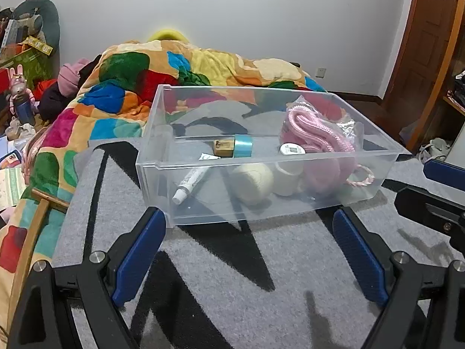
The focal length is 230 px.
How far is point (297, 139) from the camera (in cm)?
26.6
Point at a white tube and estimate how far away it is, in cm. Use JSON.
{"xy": [190, 184], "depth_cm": 16.0}
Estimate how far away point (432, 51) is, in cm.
143.8
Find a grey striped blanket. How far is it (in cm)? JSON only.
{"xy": [231, 280], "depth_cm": 15.4}
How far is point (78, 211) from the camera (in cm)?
17.3
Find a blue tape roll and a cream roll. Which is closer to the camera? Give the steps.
Blue tape roll: pixel (243, 145), depth ≈ 24.4 cm
Cream roll: pixel (254, 182), depth ≈ 17.6 cm
Depths: 17.6 < 24.4
Closer to the camera: cream roll
